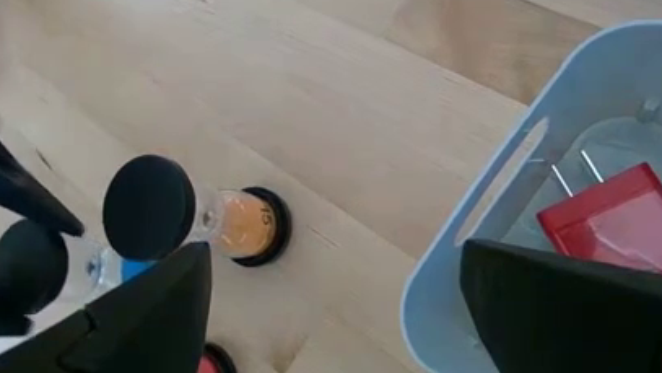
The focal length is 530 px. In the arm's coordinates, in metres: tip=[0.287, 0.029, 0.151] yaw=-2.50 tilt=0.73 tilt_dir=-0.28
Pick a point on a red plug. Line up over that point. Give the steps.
Red plug: at (618, 225)
Where the gripper would land: (449, 274)
Error right in the picture ~ 0.058 m
Error up in the picture ~ 0.019 m
Picture right, in the arm's axes = (cos(yaw), sin(yaw)) = (cos(-2.50), sin(-2.50)) = (-0.801, -0.598)
Picture up, in the arm's axes = (-sin(yaw), cos(yaw)) = (0.598, -0.801)
Move = error right * picture right + error up * picture up = 0.058 * (-0.801, -0.598) + 0.019 * (0.598, -0.801) = (-0.035, -0.050) m
New position = tip + move = (0.287, 0.029) + (-0.035, -0.050) = (0.252, -0.021) m
Distance to move = sqrt((-0.035)**2 + (-0.050)**2) = 0.061 m
Lined up before moving (within 0.02 m)? 0.061 >= 0.02, so no
